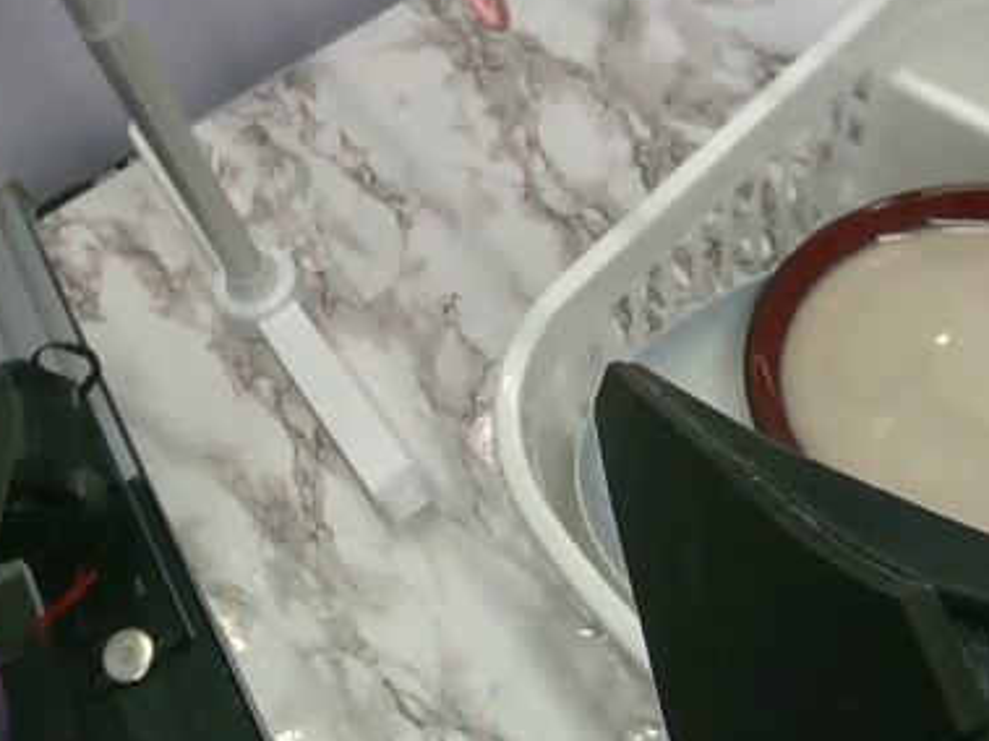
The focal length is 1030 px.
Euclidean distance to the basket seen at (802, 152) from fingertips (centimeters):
44.1
